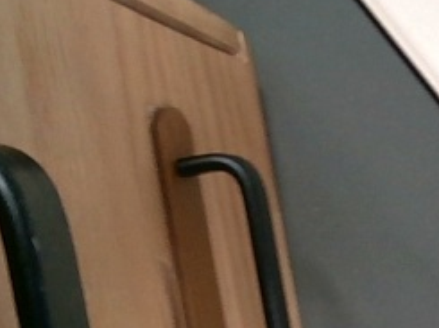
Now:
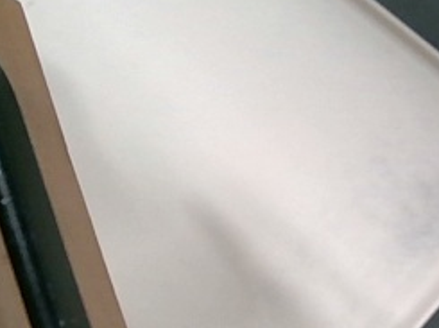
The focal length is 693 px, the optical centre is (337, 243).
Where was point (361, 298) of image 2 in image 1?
out of view
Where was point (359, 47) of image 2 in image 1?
out of view
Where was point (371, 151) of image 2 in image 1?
out of view
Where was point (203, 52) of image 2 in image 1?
out of view
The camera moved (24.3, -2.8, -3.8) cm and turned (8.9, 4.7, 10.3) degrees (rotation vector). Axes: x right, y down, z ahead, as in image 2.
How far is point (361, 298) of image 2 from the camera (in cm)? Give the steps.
In image 1: out of view, so can't triangulate
Depth: about 39.1 cm
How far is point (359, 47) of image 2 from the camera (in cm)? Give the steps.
In image 1: out of view, so can't triangulate
Depth: about 39.4 cm
